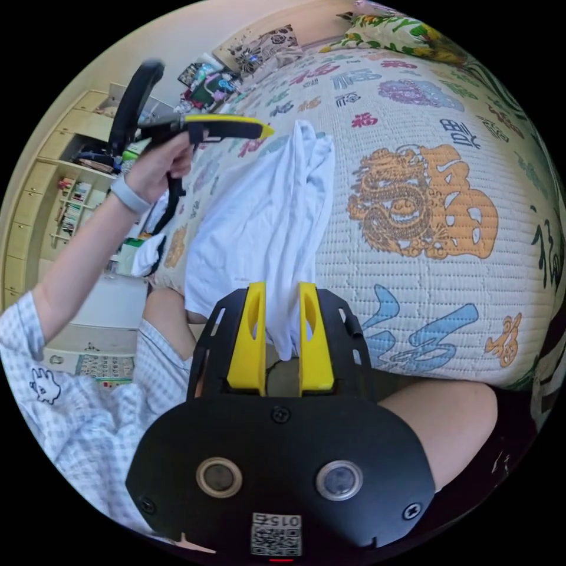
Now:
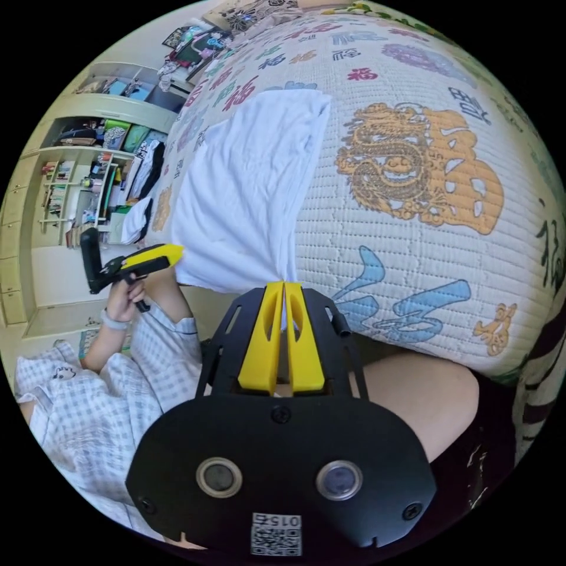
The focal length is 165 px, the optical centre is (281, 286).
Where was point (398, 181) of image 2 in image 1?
[404, 223]
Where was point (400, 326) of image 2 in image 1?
[417, 356]
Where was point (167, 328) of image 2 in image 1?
[175, 364]
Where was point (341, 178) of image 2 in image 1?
[353, 224]
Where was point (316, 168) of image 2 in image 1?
[330, 215]
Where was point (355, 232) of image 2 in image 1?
[369, 272]
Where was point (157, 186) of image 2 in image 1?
[172, 224]
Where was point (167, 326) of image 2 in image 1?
[175, 362]
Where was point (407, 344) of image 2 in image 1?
[424, 373]
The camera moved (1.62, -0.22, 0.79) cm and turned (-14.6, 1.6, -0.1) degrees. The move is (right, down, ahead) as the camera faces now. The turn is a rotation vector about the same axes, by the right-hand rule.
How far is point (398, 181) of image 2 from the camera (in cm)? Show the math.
In image 1: (404, 223)
Lens distortion: too large to triangulate
Depth by eye ≈ 10.9 cm
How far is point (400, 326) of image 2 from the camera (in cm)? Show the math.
In image 1: (417, 356)
Lens distortion: too large to triangulate
Depth by eye ≈ 12.7 cm
